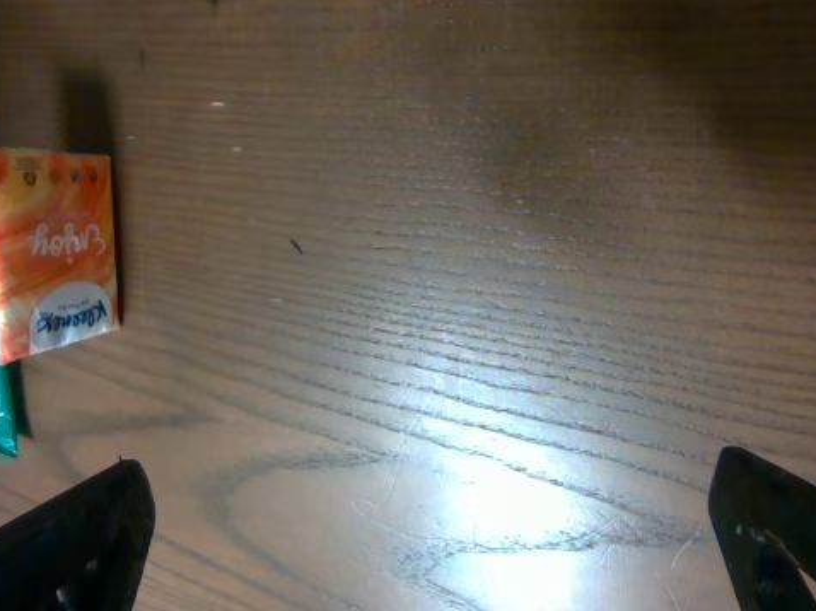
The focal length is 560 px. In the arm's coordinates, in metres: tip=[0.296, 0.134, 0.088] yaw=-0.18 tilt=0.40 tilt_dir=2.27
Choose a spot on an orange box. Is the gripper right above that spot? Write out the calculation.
Orange box: at (24, 198)
Where the gripper would land: (511, 354)
Error right in the image ≈ -0.166 m
Error up in the image ≈ 0.051 m
Image right, in the arm's axes = (cos(yaw), sin(yaw)) = (cos(-0.18), sin(-0.18)) = (0.984, -0.179)
Image up, in the arm's axes = (-sin(yaw), cos(yaw)) = (0.179, 0.984)
Move = error right × image right + error up × image up = -0.166 × (0.984, -0.179) + 0.051 × (0.179, 0.984) = (-0.154, 0.080) m
Target = tip + move = (0.296, 0.134) + (-0.154, 0.080) = (0.142, 0.214) m
Distance to move = √((-0.154)² + 0.080²) = 0.174 m
Lined up (within 0.02 m)? 0.174 ≥ 0.02, so no
